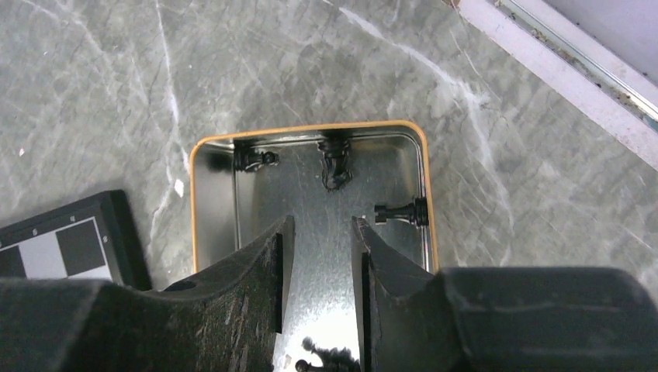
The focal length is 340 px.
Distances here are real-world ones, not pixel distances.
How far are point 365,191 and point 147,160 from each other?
15.1 centimetres

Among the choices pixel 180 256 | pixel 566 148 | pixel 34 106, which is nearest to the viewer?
pixel 566 148

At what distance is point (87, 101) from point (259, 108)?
13.1 cm

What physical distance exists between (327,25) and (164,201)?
157 mm

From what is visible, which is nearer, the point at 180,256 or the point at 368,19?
the point at 368,19

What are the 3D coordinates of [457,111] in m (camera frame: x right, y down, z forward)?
(0.070, -0.042, 0.192)

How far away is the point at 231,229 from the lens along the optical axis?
0.208 meters

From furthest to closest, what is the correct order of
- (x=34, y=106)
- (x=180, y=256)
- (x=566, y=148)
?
(x=34, y=106)
(x=180, y=256)
(x=566, y=148)

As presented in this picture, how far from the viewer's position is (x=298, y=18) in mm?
209

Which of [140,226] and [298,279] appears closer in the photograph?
[298,279]

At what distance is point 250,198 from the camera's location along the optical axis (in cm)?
21.4

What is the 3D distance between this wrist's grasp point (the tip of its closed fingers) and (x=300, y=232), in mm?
62

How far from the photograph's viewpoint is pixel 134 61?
23.0 centimetres

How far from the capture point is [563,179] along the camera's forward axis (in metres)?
0.183

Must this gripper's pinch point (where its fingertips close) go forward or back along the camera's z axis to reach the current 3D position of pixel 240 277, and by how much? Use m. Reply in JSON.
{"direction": "back", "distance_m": 0.066}

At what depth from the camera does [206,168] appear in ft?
0.582

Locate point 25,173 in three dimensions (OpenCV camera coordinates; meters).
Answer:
(-0.230, -0.008, 0.248)

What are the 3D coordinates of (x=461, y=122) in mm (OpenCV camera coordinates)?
(72, -36, 192)

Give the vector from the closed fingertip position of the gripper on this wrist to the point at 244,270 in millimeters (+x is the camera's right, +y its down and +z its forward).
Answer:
(-18, 4, -60)

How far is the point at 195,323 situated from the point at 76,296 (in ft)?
0.060

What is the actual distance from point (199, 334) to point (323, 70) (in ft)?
0.594

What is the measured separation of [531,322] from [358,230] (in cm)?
9.5

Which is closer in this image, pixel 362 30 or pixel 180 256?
pixel 362 30

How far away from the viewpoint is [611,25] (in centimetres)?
18.9

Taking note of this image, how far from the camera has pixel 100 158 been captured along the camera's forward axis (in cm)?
23.6

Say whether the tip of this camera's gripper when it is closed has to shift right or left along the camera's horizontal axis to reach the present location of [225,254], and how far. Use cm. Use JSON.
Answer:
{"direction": "left", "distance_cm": 5.9}

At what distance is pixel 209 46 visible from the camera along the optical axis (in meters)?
0.220
